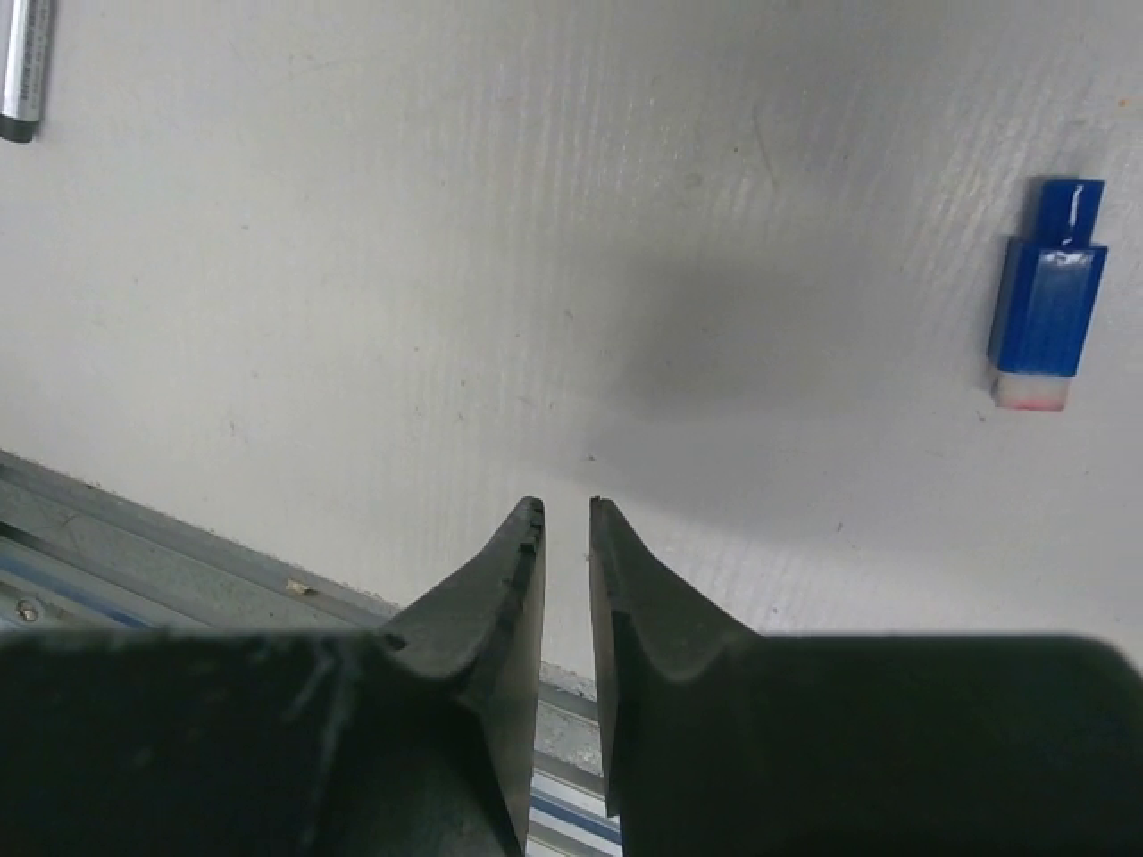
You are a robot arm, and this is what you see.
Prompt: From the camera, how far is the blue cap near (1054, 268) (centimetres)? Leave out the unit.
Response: 11.8

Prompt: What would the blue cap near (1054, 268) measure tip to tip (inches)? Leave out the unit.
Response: 1.3

